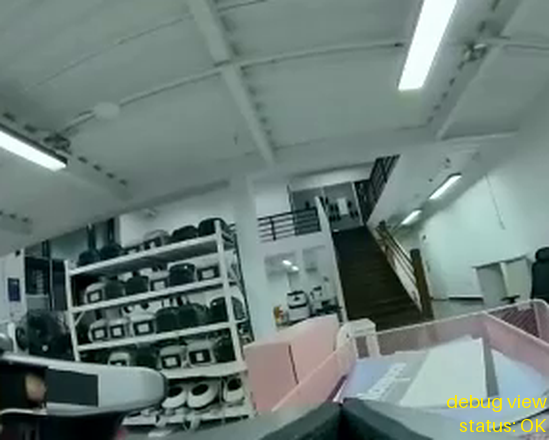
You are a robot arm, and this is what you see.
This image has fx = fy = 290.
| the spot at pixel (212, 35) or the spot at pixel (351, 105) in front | spot at pixel (212, 35) |
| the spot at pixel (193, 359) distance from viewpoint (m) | 2.92 |
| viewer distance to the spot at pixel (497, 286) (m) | 3.27 |
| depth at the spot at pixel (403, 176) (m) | 4.46 |
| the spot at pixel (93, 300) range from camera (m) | 3.31 |
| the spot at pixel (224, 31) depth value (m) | 1.83 |
